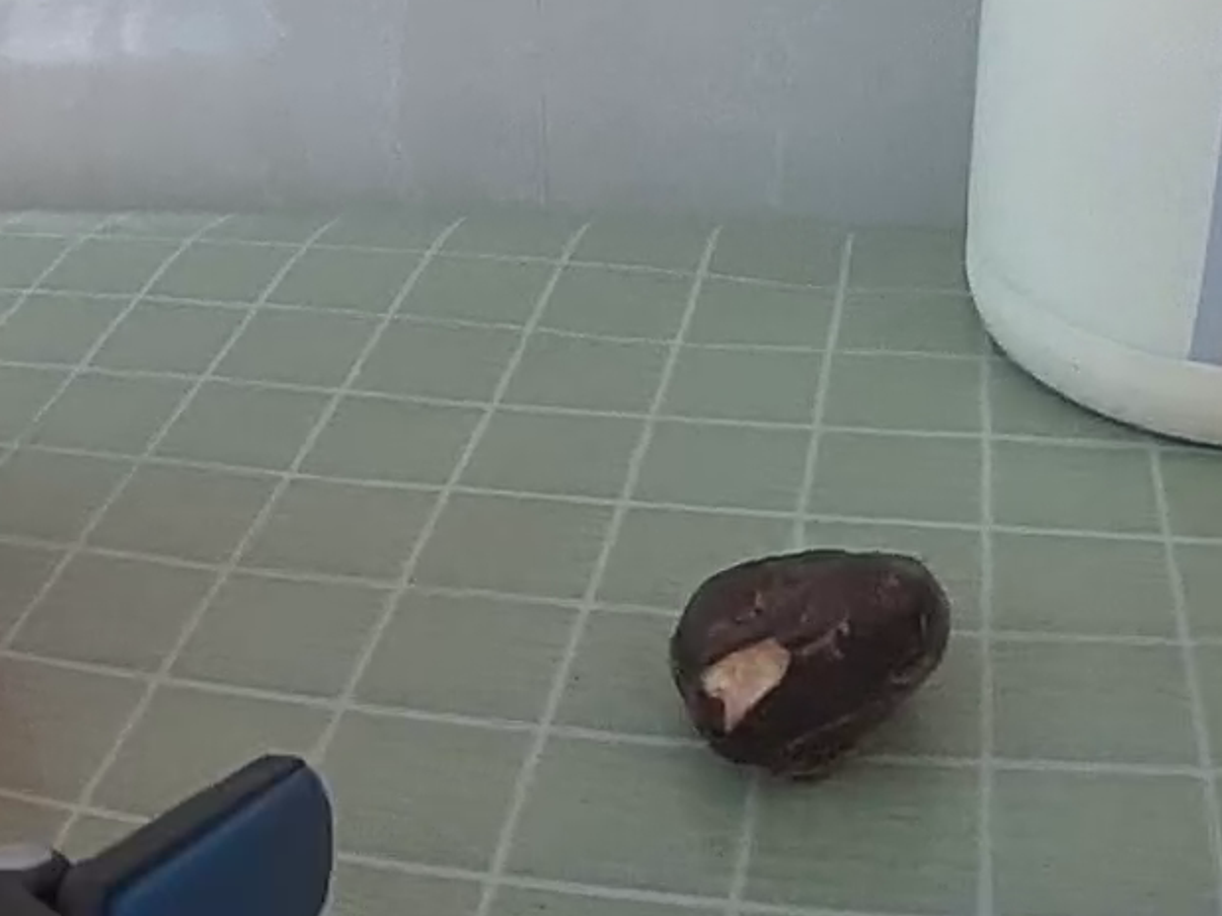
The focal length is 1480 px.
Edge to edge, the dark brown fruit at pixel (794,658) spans 3.9 centimetres.
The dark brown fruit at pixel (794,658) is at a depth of 20.5 centimetres.
